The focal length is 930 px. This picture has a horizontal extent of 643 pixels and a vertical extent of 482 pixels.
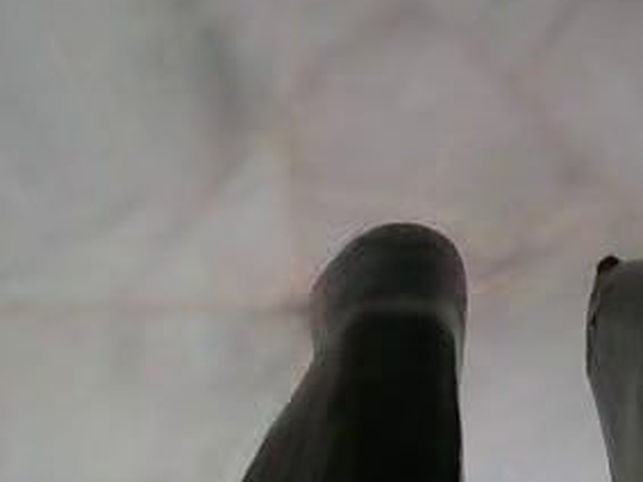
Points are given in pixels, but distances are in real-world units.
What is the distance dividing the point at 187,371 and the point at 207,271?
8.3cm

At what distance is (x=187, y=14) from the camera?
29.47 inches

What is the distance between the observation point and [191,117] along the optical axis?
29.41 inches

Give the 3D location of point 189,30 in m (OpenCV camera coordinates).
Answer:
(-0.103, -0.168, 0.747)

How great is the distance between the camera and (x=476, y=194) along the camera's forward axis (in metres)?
0.67

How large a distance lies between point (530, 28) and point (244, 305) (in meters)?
0.30

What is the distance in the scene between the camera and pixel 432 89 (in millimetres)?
671

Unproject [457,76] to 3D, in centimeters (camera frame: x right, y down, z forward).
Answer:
(10.0, -12.1, 66.4)

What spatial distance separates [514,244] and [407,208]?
8.4 cm

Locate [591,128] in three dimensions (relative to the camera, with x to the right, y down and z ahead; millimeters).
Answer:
(192, -80, 634)

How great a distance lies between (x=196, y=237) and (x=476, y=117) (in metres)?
0.24

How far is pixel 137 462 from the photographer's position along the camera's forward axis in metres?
0.79

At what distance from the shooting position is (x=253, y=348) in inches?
28.98

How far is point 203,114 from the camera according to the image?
742mm

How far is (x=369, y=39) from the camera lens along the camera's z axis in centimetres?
68.6

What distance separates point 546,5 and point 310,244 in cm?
25.0

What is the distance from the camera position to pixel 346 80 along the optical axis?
2.274 ft

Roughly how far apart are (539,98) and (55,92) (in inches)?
16.46
